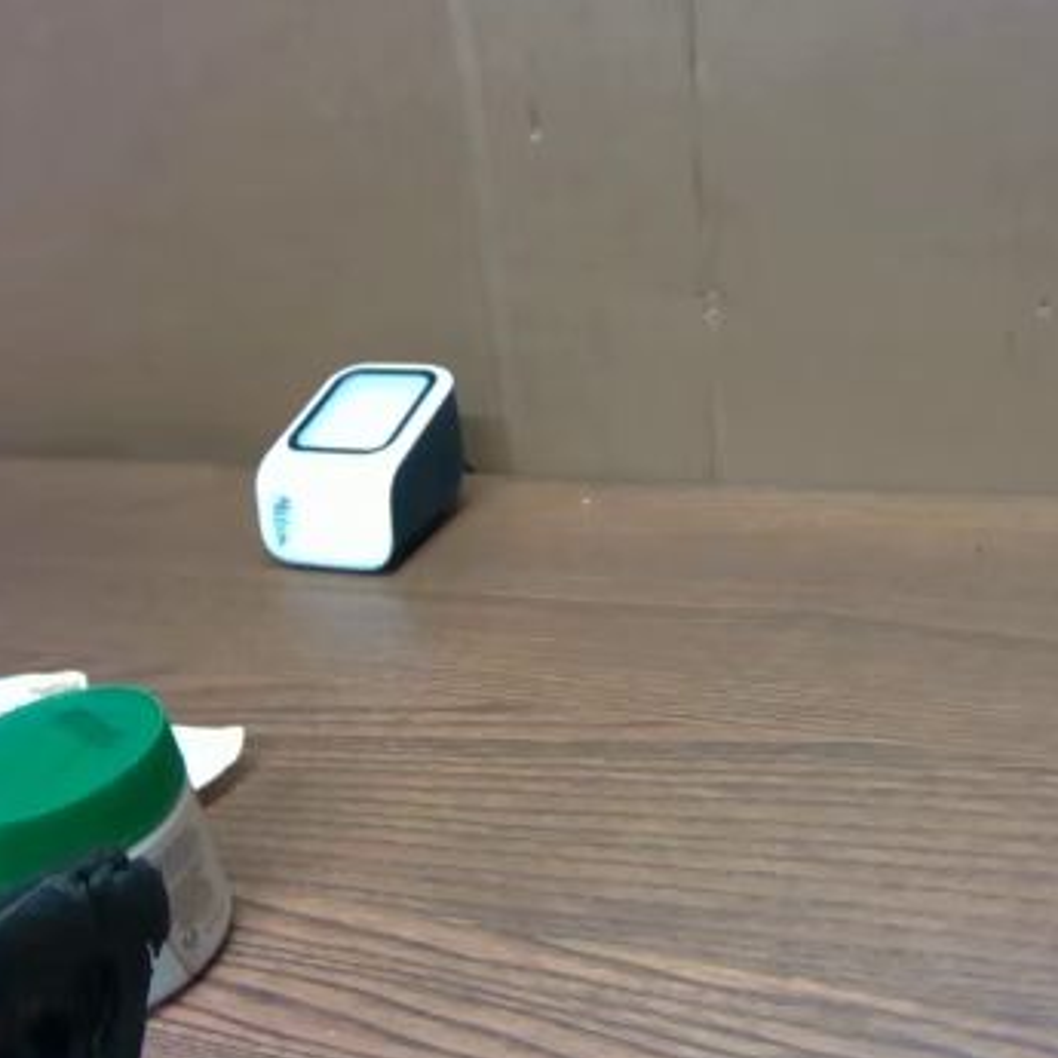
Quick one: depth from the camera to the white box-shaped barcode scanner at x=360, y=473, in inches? It's 21.8 inches away.
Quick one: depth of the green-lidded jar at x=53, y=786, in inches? It's 11.0 inches away.
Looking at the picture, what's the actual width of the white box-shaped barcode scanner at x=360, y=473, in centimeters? Approximately 11.7 centimeters.
